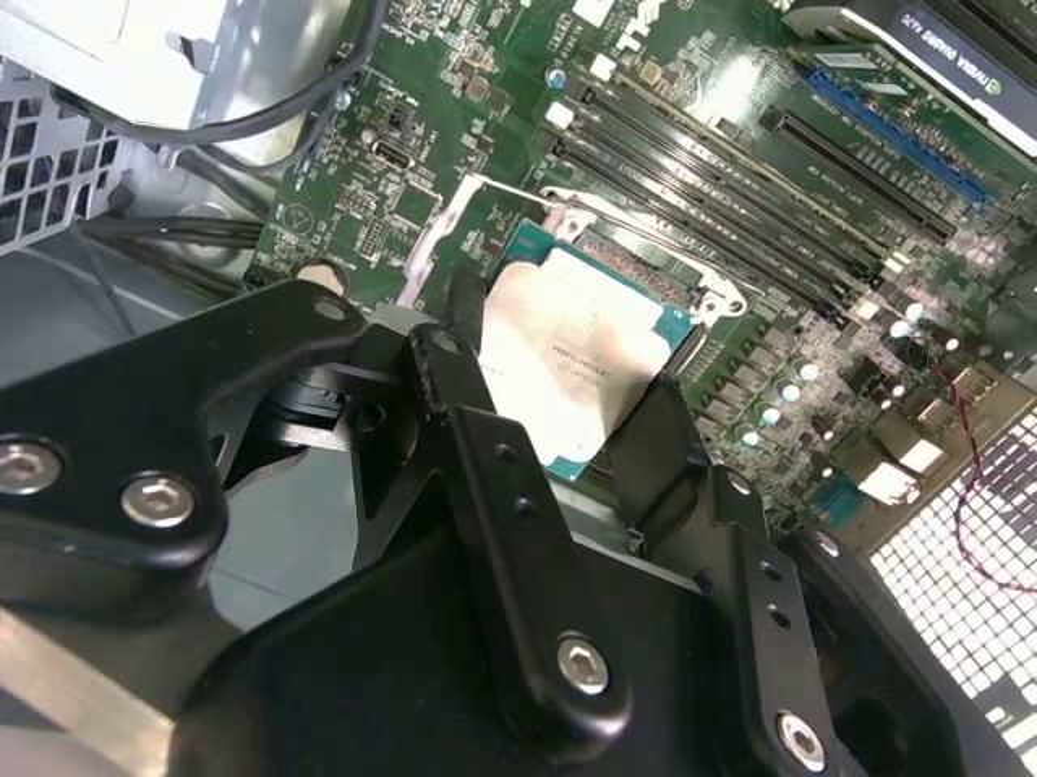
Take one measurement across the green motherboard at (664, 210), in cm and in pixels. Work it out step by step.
True span ~ 29.4 cm
Edges: (366, 75), (1009, 367)
Span in pixels = sqrt((1009 - 366)**2 + (367 - 75)**2) = 706 px
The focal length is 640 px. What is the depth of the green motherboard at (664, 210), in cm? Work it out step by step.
Distance = focal length * true span / span in pixels = 640 * 29.4 / 706 = 26.7 cm
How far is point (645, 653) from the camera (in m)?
0.077
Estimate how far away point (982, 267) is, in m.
0.273
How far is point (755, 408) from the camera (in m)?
0.305
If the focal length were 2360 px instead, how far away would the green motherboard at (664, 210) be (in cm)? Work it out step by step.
Distance = focal length * true span / span in pixels = 2360 * 29.4 / 706 = 98.3 cm
